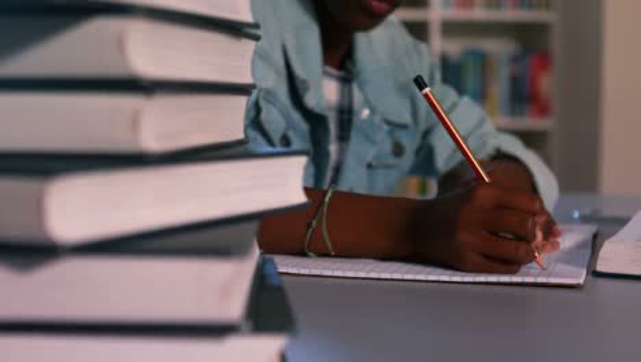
- I'm curious how long the pencil located at (459, 141) is. Round it.
- 7in
